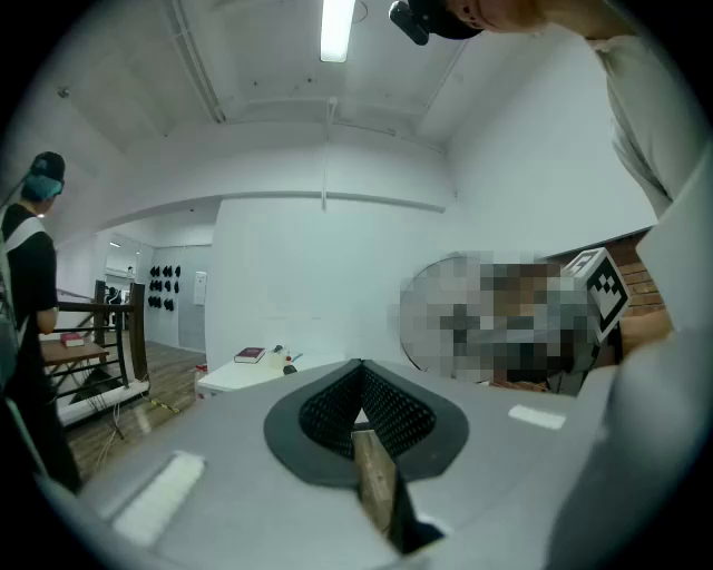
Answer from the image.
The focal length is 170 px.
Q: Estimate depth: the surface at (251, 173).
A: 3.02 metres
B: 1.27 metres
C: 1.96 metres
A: B
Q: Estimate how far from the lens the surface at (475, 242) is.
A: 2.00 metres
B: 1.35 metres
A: B
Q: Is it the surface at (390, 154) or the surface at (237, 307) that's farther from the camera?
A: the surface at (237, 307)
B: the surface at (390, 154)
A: B
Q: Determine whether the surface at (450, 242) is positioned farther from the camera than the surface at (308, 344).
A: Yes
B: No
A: A
